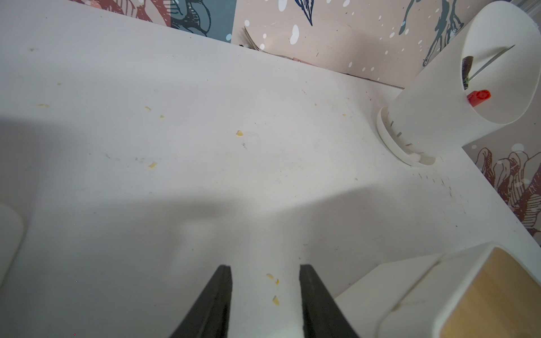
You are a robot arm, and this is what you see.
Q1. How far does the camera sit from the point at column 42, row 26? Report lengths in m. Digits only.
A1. 0.174

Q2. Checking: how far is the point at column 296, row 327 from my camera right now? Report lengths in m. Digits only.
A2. 0.137

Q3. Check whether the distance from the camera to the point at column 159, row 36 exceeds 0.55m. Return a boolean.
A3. false

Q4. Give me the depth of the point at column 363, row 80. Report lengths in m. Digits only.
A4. 0.410

